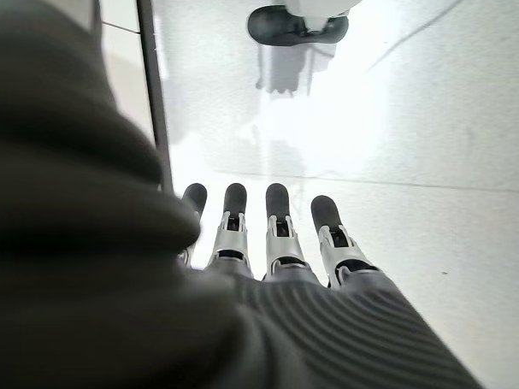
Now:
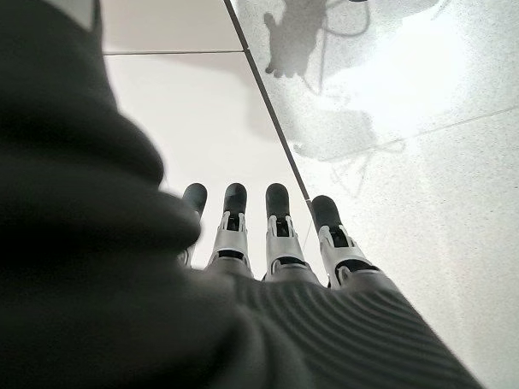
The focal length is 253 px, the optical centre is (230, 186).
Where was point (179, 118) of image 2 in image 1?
hidden
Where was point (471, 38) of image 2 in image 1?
[330, 119]
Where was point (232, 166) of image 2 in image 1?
hidden
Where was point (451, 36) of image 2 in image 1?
[316, 110]
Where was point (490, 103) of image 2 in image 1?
[328, 175]
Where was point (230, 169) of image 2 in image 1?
hidden
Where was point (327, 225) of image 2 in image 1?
on the gripper
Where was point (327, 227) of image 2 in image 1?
on the gripper
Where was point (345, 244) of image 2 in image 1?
on the gripper
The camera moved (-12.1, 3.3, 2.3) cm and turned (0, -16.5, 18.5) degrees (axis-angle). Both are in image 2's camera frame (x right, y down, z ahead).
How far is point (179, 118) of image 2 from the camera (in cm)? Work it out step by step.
Same point in image 1: hidden, so can't triangulate
Estimated depth ≈ 31.1 cm
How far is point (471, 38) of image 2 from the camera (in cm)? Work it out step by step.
Same point in image 1: (330, 119)
Lens distortion: too large to triangulate
Estimated depth ≈ 40.6 cm
